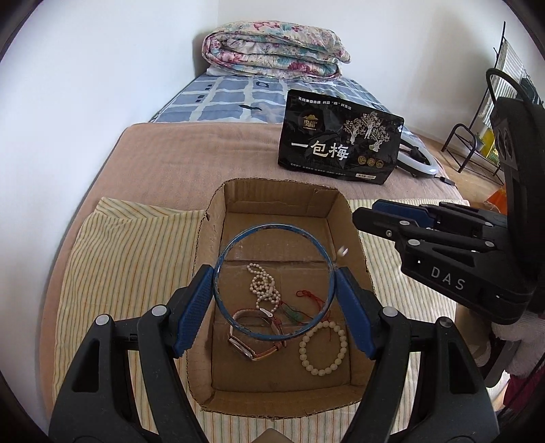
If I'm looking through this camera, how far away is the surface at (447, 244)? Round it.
3 inches.
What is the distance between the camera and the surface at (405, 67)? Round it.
44 inches.
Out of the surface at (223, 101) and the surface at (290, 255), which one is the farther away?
The surface at (223, 101).
